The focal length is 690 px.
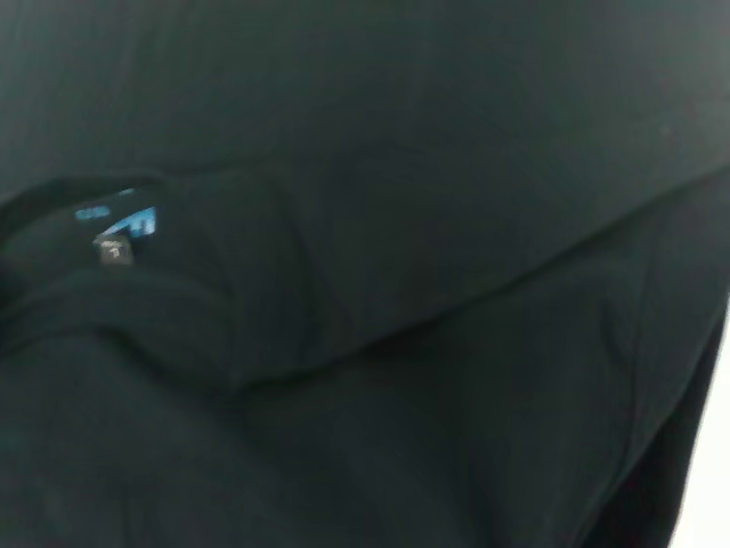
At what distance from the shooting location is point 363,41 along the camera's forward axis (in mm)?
320

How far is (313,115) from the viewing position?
316 mm

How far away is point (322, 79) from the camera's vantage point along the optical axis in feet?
1.052

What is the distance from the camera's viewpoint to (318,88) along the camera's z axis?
0.320m

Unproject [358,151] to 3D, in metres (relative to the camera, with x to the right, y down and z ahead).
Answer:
(-0.006, -0.054, 0.300)

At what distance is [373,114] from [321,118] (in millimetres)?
25

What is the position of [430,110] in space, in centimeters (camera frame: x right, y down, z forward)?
(2.5, -7.1, 29.6)

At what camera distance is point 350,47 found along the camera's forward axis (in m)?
0.321

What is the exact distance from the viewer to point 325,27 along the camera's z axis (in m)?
0.331

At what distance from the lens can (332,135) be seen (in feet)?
1.011

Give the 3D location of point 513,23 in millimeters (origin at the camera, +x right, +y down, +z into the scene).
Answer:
(59, -106, 292)

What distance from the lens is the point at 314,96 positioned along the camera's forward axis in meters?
0.319

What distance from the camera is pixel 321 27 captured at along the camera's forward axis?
33.2 cm
